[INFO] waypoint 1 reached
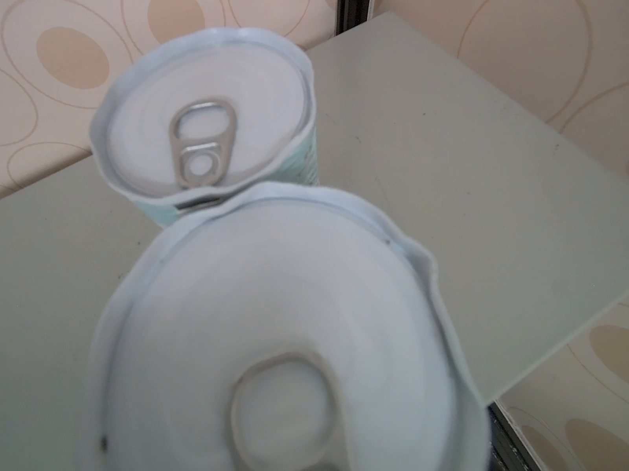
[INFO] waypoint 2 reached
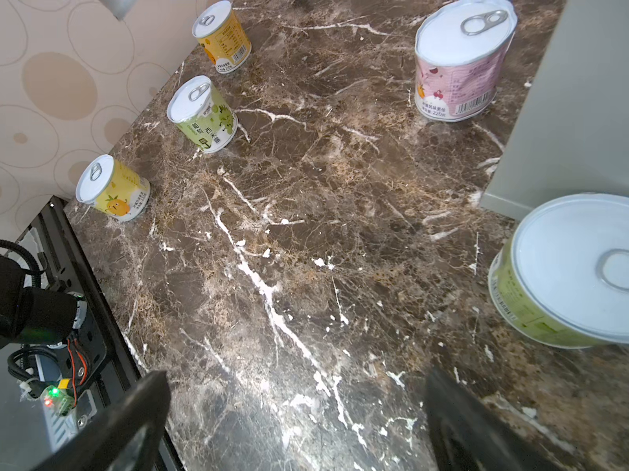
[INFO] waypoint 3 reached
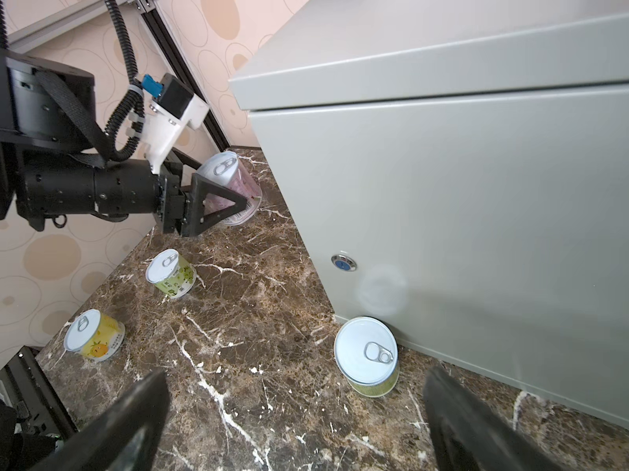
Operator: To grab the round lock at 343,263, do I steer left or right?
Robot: right
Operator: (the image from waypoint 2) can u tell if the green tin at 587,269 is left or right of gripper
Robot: right
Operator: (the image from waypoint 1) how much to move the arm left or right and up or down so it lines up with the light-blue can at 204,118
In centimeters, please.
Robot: 2.8 left, 8.0 up
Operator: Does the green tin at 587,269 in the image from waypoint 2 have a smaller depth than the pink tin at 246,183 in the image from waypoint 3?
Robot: yes
